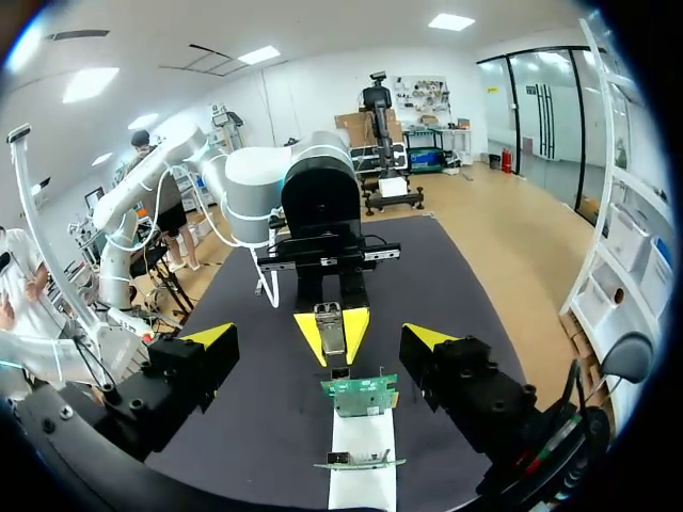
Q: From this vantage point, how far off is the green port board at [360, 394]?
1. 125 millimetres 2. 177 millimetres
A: 2.
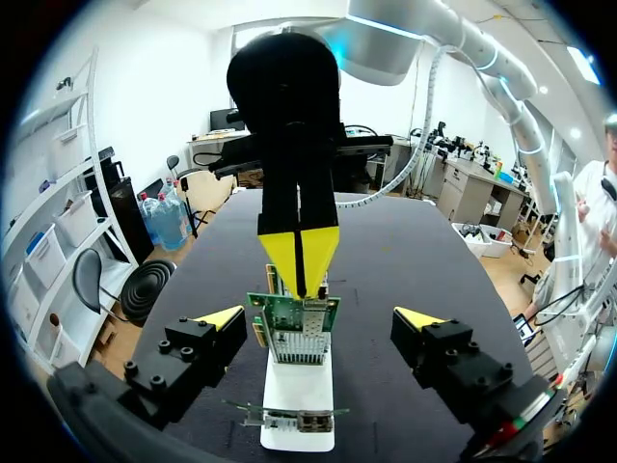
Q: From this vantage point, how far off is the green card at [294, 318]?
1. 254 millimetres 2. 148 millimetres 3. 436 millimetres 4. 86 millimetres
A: 2.
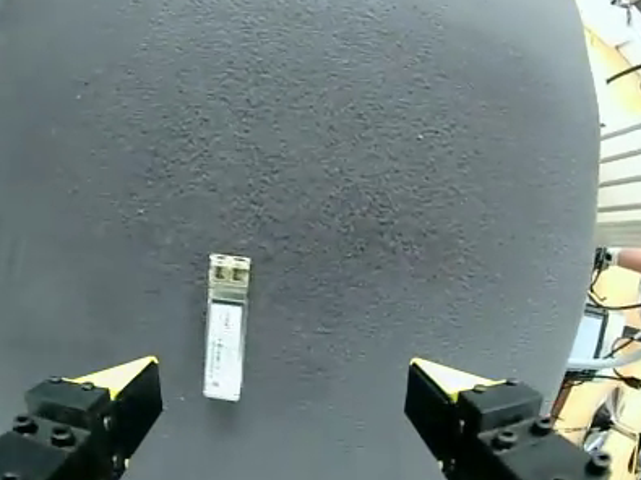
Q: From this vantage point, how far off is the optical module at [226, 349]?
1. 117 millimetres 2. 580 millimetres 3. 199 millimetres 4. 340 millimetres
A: 1.
